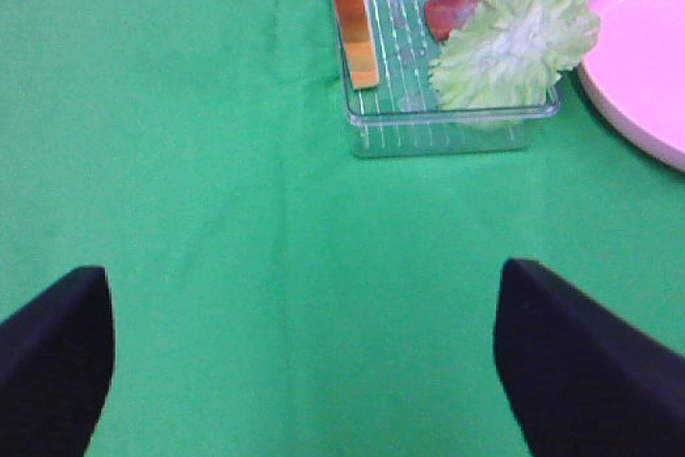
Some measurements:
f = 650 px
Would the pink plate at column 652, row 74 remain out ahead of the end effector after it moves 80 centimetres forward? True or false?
false
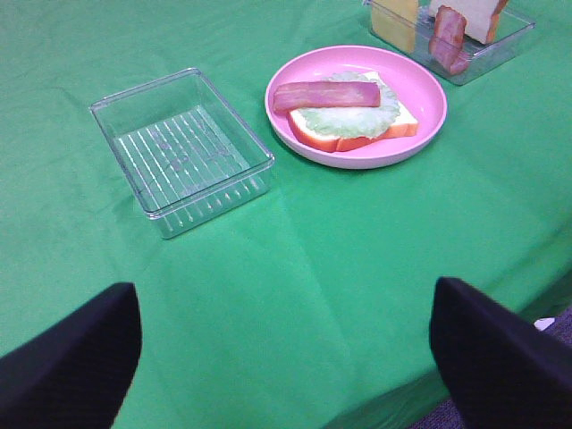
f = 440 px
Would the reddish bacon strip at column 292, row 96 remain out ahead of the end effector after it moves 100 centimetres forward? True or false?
false
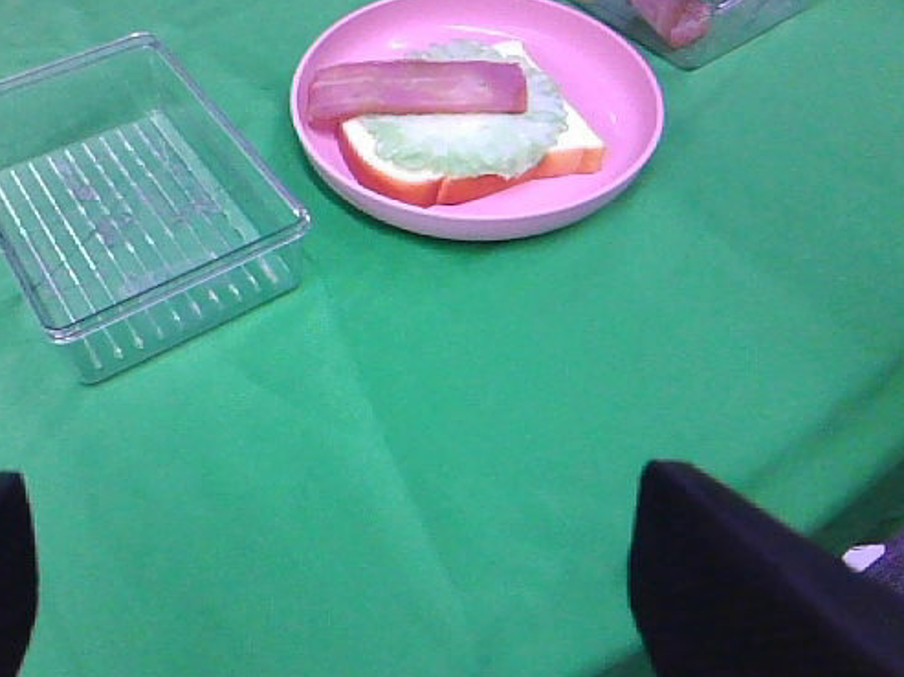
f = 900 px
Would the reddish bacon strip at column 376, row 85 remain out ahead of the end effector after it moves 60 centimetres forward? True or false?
false
